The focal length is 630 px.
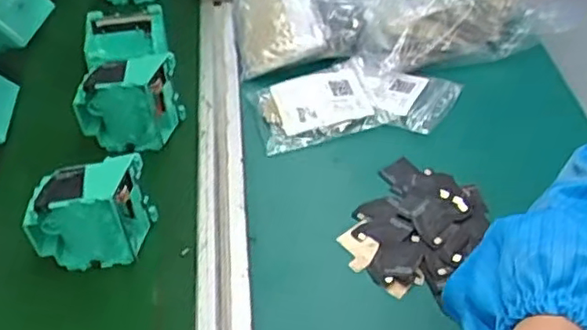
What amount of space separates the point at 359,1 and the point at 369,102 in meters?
0.111

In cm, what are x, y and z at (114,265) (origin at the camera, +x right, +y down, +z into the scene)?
(-13.2, 7.4, 46.3)

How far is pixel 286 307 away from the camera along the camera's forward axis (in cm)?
43.4

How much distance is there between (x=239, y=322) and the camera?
1.390ft

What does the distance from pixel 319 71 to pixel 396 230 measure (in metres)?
0.182

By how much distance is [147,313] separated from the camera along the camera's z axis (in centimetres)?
45.4

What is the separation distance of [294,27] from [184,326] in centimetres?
29.1

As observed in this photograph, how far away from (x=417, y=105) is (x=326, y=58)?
98 mm

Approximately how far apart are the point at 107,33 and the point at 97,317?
0.298 metres

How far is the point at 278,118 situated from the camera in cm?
54.3

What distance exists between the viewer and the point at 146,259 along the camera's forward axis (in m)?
0.467

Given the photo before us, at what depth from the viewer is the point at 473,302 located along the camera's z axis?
1.049ft

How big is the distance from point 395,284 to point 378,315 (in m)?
0.026

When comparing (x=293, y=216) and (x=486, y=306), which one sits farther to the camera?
(x=293, y=216)

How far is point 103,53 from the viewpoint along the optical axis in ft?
1.960

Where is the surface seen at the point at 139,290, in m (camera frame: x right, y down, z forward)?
(-0.112, 0.091, 0.456)

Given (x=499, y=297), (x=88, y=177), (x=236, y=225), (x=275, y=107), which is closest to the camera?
(x=499, y=297)

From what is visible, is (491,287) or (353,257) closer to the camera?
(491,287)

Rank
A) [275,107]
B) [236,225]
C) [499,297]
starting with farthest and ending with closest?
[275,107] > [236,225] > [499,297]

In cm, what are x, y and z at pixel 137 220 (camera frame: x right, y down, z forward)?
(-11.6, 4.1, 46.6)

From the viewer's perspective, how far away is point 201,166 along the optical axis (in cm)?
53.1

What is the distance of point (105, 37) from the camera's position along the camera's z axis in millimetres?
618

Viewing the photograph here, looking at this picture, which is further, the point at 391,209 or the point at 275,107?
the point at 275,107
